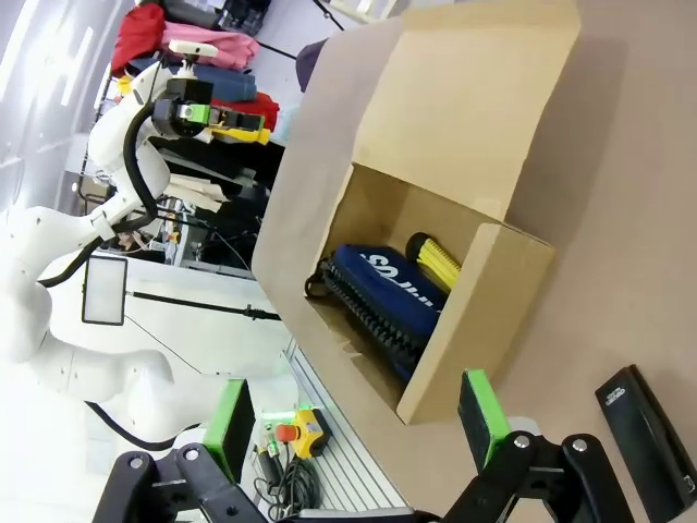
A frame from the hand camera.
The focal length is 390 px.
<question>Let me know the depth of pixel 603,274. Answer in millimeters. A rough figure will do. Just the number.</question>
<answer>265</answer>
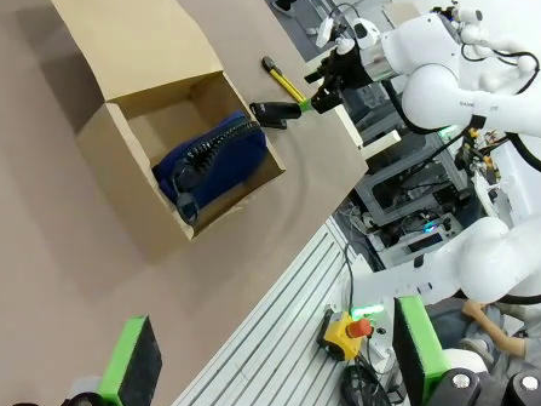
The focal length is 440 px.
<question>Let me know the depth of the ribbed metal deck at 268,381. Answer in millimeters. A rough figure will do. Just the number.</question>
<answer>751</answer>
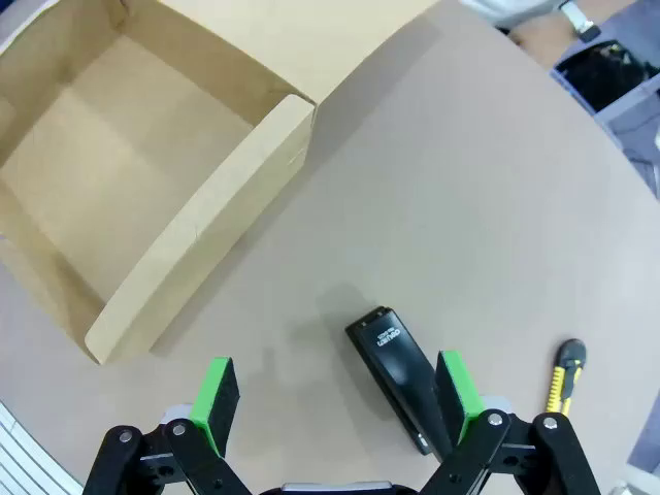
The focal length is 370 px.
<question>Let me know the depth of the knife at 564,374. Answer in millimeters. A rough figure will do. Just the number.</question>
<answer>273</answer>
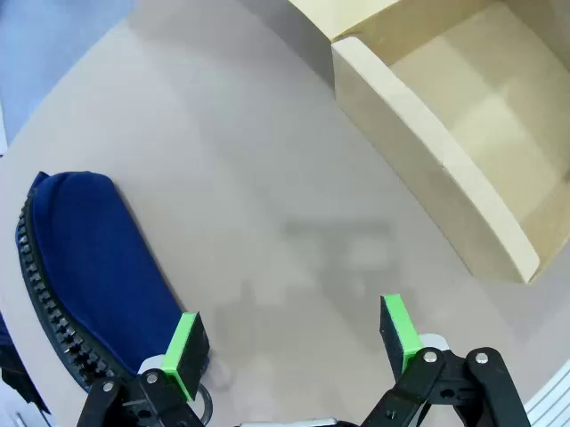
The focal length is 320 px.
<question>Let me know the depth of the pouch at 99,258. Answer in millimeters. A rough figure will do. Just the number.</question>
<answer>223</answer>
